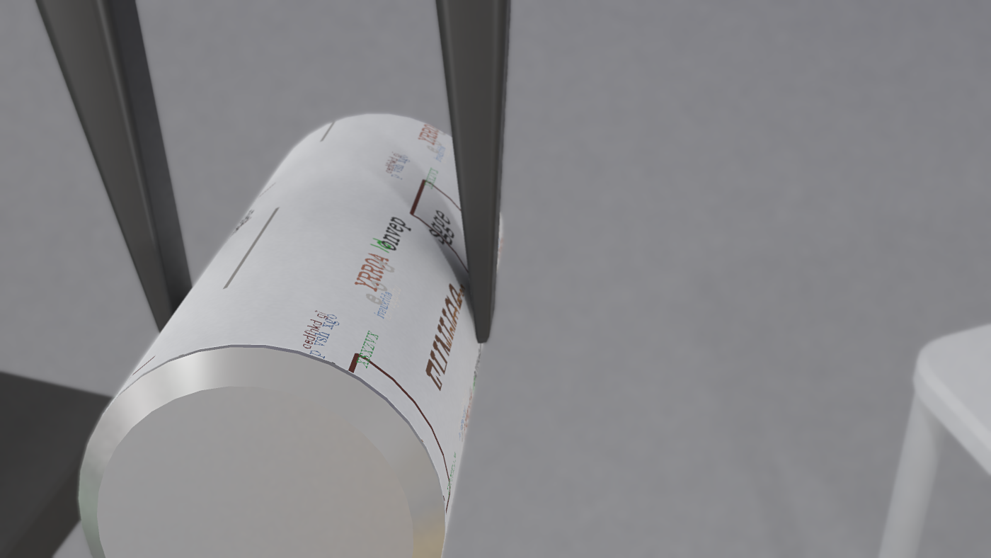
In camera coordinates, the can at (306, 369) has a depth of 203 mm.
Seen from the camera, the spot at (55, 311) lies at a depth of 1906 mm.
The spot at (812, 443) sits 1705 mm from the camera.
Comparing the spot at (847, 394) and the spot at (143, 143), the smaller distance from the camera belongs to the spot at (143, 143).
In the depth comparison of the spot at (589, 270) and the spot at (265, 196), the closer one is the spot at (265, 196).
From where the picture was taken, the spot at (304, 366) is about 203 mm away.
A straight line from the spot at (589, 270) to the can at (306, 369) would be 1778 mm long.
